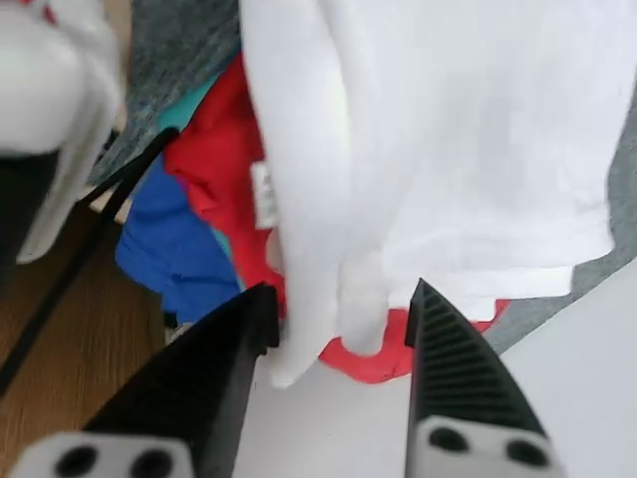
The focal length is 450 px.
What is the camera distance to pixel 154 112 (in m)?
0.188

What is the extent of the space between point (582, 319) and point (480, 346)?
363 millimetres

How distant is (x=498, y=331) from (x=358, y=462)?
0.601 feet

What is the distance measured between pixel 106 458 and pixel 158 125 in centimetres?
15.0

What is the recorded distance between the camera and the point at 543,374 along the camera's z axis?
0.395 m

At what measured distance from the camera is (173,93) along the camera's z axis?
186 millimetres

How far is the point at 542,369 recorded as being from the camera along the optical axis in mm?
398

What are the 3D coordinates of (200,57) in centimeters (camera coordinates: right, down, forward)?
(-4.5, -7.0, 18.1)

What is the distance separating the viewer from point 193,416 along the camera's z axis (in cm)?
8.5

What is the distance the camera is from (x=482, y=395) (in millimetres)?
86

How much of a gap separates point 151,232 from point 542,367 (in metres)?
0.358

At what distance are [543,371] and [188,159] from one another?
1.227 feet

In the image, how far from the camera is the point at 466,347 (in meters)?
0.100

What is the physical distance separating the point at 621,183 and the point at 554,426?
20.2 cm

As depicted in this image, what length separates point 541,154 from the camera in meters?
0.184

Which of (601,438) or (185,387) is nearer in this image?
(185,387)

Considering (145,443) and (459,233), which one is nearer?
(145,443)

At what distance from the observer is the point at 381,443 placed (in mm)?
431

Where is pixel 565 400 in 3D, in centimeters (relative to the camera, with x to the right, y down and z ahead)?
(21.1, 14.0, 37.9)

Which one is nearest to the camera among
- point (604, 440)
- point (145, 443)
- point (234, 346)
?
point (145, 443)

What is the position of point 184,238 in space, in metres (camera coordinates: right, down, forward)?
(-0.055, 0.002, 0.195)

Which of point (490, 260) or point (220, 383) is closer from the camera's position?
point (220, 383)

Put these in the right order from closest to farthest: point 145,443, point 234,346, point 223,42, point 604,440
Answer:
1. point 145,443
2. point 234,346
3. point 223,42
4. point 604,440
